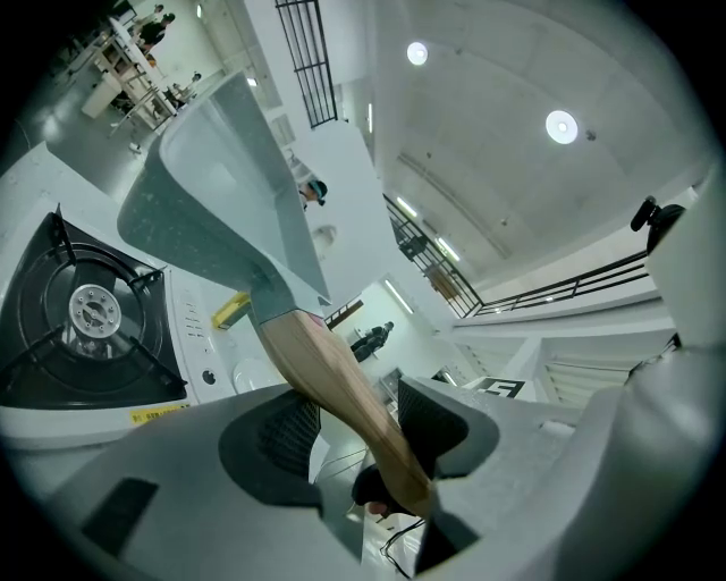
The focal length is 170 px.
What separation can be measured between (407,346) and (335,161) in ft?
16.083

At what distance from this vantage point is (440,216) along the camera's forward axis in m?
5.967

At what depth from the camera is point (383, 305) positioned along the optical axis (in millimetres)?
4949

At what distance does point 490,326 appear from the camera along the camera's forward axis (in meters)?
2.376

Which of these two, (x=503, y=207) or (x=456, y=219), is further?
(x=456, y=219)

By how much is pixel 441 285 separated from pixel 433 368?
246.3cm

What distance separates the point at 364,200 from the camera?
2719 millimetres

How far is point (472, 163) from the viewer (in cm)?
373.4

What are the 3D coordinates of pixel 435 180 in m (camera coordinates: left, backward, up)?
(-2.578, -5.189, 3.921)

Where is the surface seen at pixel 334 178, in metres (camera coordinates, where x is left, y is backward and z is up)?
(0.518, -2.826, 2.097)

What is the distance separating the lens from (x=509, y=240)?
4.219 metres

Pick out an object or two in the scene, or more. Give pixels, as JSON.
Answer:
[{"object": "stove", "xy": [85, 322]}, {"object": "pan", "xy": [209, 192]}]

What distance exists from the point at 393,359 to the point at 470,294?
304.3 cm

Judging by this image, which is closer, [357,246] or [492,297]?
[357,246]

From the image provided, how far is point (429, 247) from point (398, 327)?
2503 mm

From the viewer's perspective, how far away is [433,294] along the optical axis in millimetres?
4028

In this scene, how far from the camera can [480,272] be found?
5.931 metres

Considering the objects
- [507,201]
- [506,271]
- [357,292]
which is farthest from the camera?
[506,271]
